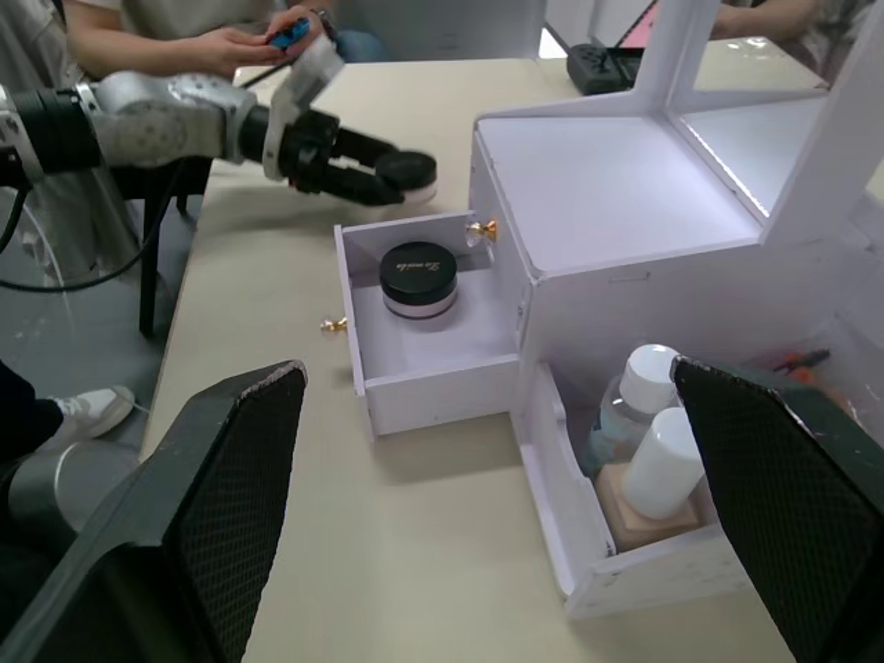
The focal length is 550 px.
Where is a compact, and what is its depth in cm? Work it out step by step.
Location: (419, 270)
Endpoints: (380, 280), (456, 280)
Size in pixels = 456 - 380 = 76 px
Physical size ≈ 5.0 cm
Distance = focal length × physical size / size in pixels = 550 × 5.0 / 76 = 36.2 cm
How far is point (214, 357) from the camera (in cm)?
36.9
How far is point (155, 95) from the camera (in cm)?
39.4
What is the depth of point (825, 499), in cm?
6.4
